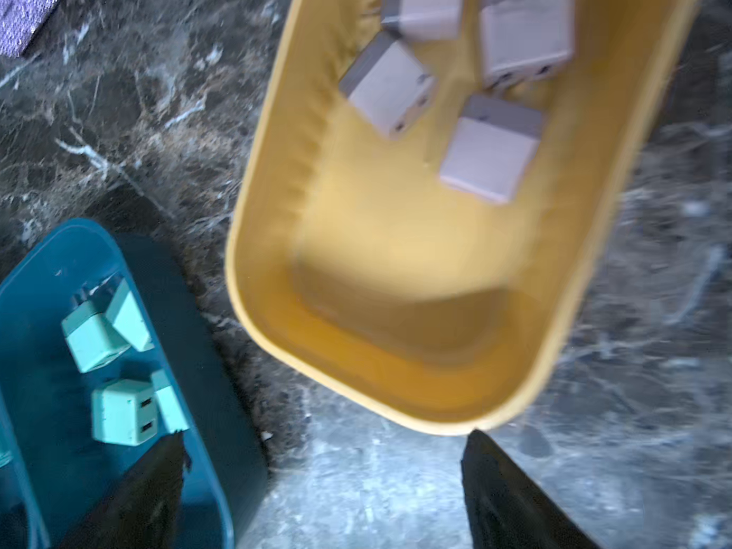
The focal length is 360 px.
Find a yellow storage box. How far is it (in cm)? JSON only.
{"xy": [363, 279], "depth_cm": 23.7}
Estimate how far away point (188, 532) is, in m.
0.268
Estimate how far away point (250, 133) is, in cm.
27.0
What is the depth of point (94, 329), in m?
0.283
